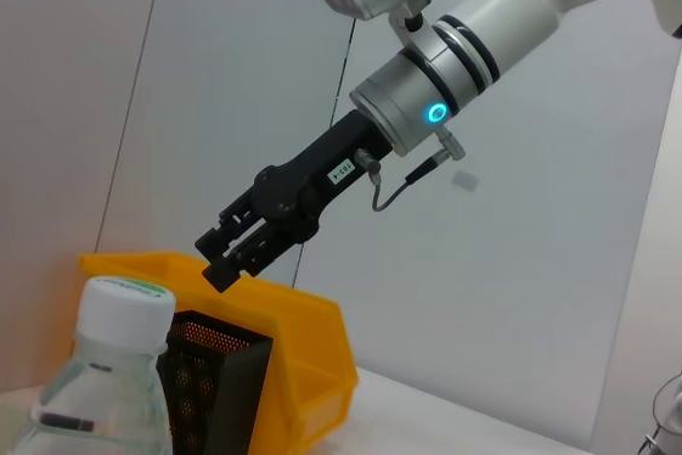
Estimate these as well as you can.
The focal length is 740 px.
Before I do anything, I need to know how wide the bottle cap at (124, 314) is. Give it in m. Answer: 0.031 metres
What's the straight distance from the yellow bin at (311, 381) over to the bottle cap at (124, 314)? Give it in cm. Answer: 44.7 centimetres
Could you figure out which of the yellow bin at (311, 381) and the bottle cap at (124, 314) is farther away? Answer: the yellow bin
